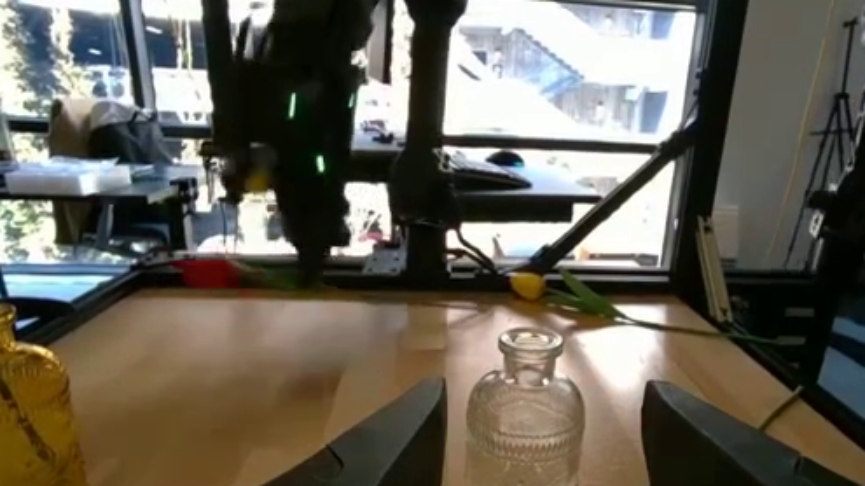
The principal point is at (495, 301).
**Give the vector from the gripper fingertips to the yellow vase in cm, in the camera frame with x right, y down, z forward.**
(-27.8, 6.7, 19.8)

